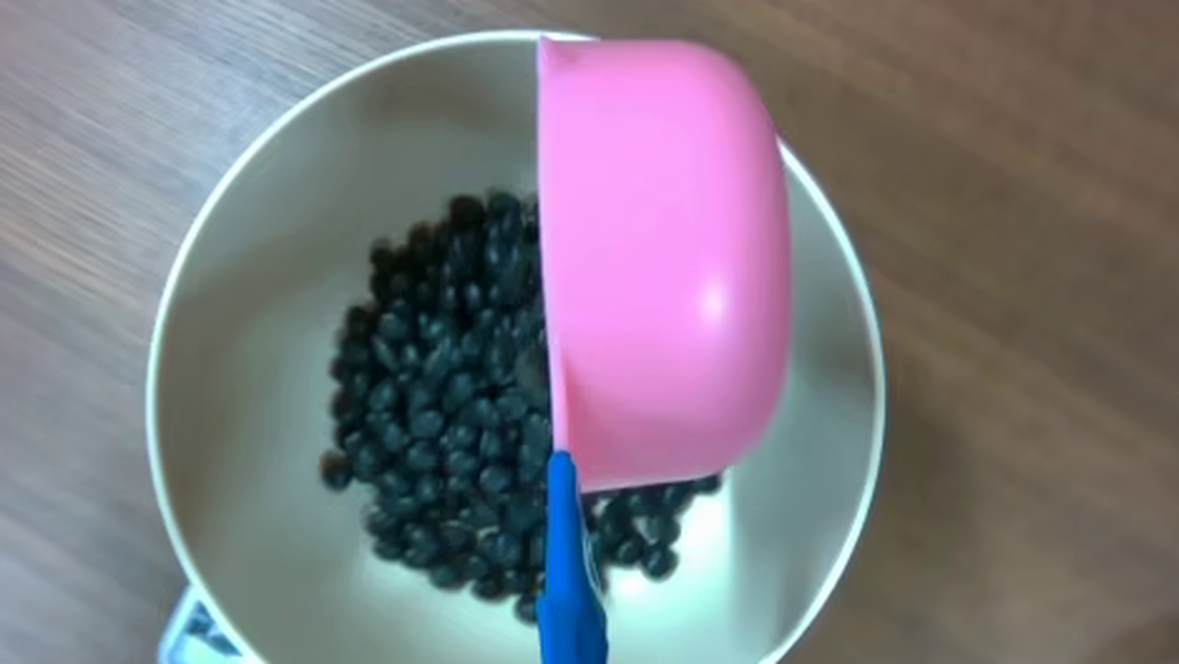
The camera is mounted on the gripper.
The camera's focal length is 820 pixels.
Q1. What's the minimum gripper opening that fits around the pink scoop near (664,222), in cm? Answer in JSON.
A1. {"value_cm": 3.9}

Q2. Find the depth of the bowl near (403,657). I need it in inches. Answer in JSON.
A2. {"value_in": 8.4}

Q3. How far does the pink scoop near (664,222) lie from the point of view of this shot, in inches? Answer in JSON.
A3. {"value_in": 5.0}

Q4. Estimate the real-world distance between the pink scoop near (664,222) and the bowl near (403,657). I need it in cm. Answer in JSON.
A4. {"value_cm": 13.9}

